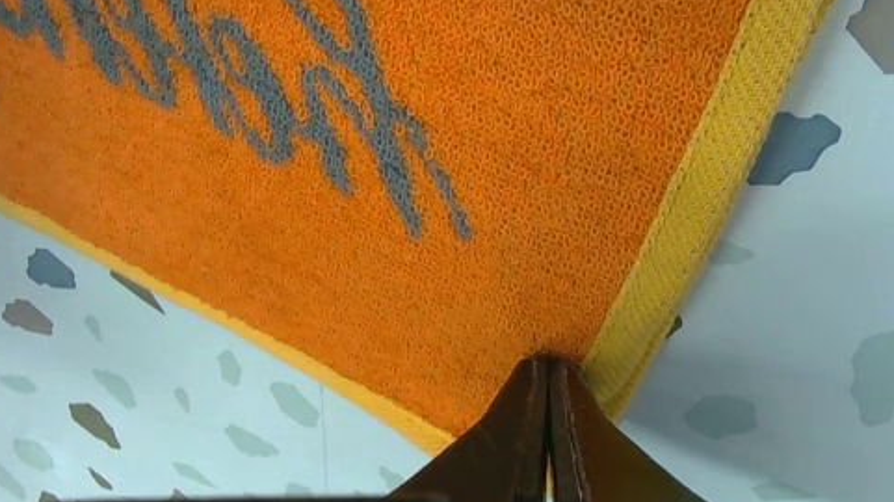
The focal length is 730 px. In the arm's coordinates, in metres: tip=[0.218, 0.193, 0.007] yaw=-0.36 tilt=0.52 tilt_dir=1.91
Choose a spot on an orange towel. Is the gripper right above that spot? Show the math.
Orange towel: pixel (415, 103)
Going straight down, the gripper lands at: (552, 372)
Error right in the image ≈ -0.024 m
Error up in the image ≈ 0.055 m
Image right, in the arm's axes = (cos(yaw), sin(yaw)) = (cos(-0.36), sin(-0.36)) = (0.936, -0.352)
Image up, in the arm's axes = (-sin(yaw), cos(yaw)) = (0.352, 0.936)
Move = error right × image right + error up × image up = -0.024 × (0.936, -0.352) + 0.055 × (0.352, 0.936) = (-0.003, 0.060) m
Goal = tip + move = (0.218, 0.193) + (-0.003, 0.060) = (0.215, 0.253) m
Distance to move = √((-0.003)² + 0.060²) = 0.060 m
Lined up (within 0.02 m)? 0.060 ≥ 0.02, so no
